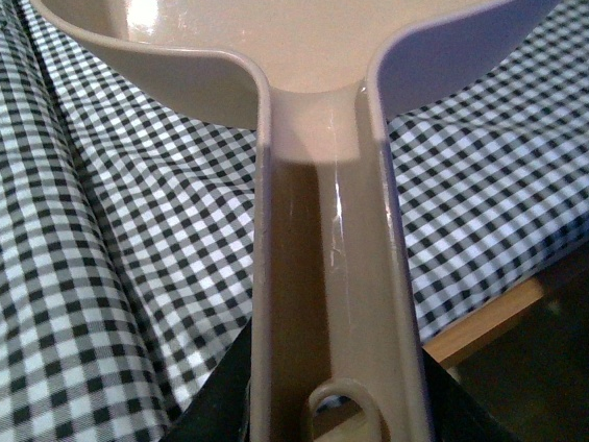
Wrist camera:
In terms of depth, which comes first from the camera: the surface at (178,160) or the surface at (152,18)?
surface at (152,18)
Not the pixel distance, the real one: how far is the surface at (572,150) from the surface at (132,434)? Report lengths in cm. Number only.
48.3
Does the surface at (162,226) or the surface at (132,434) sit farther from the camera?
surface at (162,226)
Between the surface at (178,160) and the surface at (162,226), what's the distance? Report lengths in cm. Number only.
9.6
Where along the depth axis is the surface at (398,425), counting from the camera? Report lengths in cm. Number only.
6.9
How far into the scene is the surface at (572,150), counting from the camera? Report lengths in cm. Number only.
44.2
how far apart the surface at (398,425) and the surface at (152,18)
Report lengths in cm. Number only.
19.9
